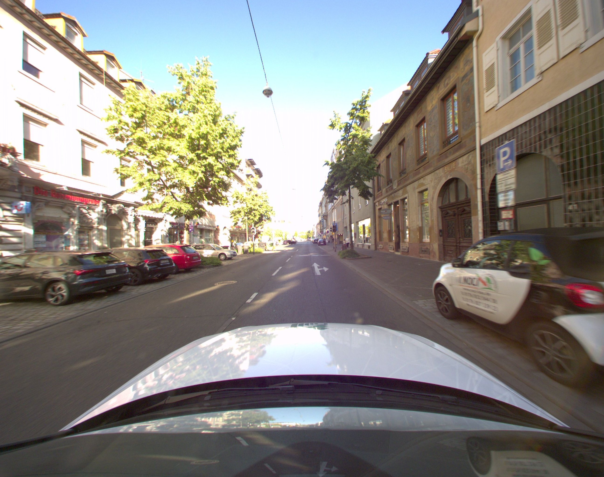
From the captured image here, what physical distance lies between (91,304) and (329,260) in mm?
11926

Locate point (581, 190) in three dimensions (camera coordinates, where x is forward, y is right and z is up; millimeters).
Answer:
(5298, 6454, 1088)

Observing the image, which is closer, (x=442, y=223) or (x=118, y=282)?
(x=118, y=282)

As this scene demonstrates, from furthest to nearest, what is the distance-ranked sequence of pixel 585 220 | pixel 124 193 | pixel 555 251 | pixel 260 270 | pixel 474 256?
pixel 124 193
pixel 260 270
pixel 585 220
pixel 474 256
pixel 555 251

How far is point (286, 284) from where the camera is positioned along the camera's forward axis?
300 inches

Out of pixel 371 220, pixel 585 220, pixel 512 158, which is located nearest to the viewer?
pixel 512 158

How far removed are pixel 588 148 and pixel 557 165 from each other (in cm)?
67

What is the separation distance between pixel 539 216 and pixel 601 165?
1.95 metres

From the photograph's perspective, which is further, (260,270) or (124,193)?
(124,193)

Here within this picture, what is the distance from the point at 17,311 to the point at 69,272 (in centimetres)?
124

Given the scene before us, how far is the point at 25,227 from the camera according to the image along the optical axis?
10113mm

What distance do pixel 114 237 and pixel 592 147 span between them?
71.8 feet

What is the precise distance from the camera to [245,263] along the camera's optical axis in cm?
1588

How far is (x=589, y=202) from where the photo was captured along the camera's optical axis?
5.16 m

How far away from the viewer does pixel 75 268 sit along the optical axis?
6015 millimetres

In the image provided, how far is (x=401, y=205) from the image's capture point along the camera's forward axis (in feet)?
51.1

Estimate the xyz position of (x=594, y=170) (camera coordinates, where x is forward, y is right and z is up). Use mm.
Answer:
(5047, 6434, 1472)

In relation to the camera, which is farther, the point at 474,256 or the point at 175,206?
the point at 175,206

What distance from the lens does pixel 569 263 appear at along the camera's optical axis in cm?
228

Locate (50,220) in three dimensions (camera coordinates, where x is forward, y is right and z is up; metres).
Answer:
(11.68, -13.20, 0.87)

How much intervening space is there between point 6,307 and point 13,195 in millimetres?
6985

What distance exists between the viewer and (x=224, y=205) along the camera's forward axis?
17.9m

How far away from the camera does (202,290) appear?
7.16m
